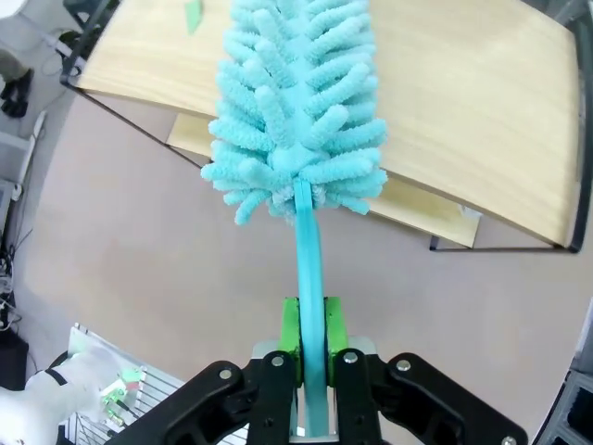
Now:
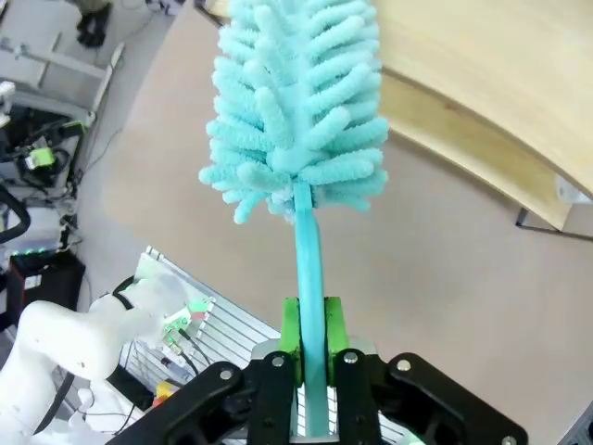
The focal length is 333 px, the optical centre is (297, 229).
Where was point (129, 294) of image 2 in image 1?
[61, 369]
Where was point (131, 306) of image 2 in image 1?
[64, 381]
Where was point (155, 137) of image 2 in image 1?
[66, 210]
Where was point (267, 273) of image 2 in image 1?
[186, 336]
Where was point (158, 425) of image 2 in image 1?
on the gripper
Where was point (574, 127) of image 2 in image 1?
[441, 141]
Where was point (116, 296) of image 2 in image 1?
[48, 372]
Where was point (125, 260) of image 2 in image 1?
[63, 336]
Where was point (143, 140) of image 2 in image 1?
[56, 213]
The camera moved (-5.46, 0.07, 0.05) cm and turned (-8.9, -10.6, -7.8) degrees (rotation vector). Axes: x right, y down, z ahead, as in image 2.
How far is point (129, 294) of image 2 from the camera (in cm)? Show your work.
Same point in image 1: (61, 369)
Lens distortion: too large to triangulate
Estimated depth ≈ 67.7 cm
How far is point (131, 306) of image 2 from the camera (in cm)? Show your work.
Same point in image 1: (64, 381)
Lens distortion: too large to triangulate
Estimated depth ≈ 64.5 cm
